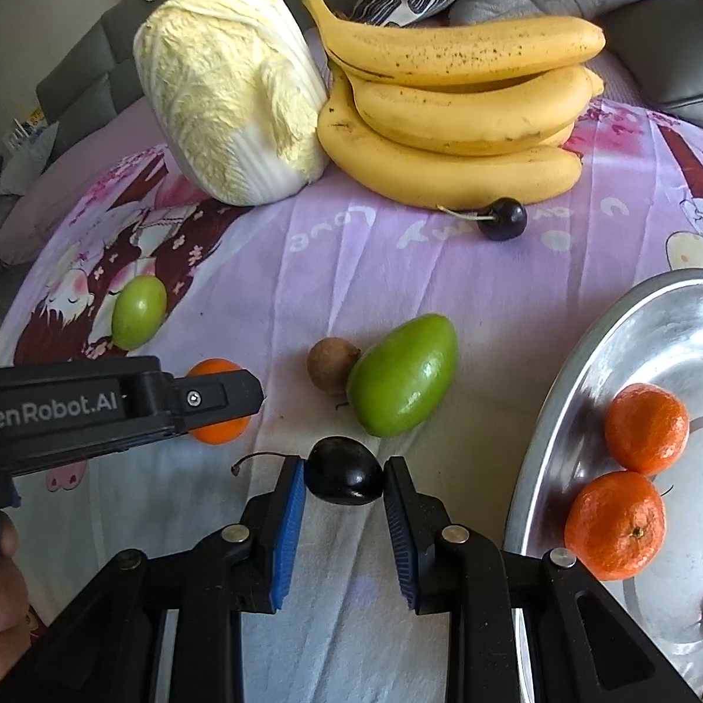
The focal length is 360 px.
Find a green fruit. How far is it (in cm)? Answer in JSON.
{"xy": [397, 382], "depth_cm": 12.8}
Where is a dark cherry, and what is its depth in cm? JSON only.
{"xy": [341, 472], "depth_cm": 11.3}
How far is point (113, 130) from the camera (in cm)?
74.3
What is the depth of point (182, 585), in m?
0.062
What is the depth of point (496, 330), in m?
0.150
